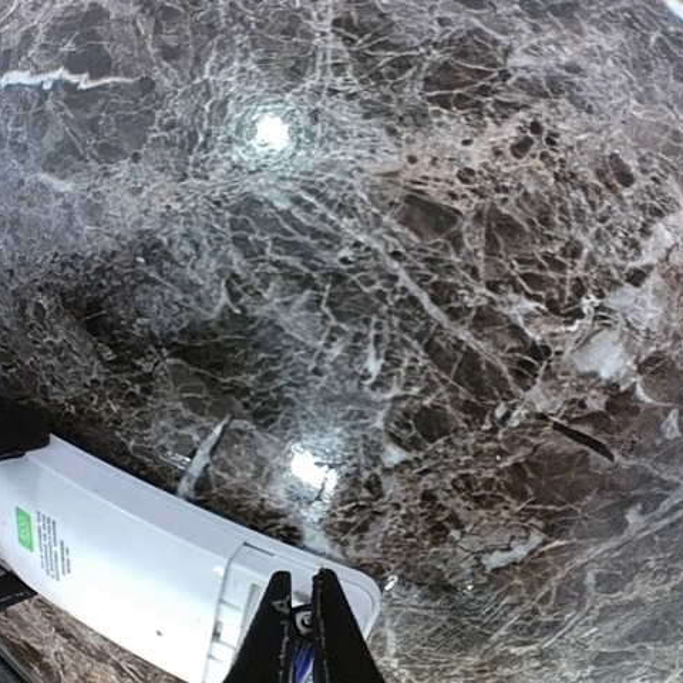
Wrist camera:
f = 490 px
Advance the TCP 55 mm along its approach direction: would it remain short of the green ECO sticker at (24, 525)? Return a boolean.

False

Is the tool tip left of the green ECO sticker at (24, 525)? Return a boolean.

False

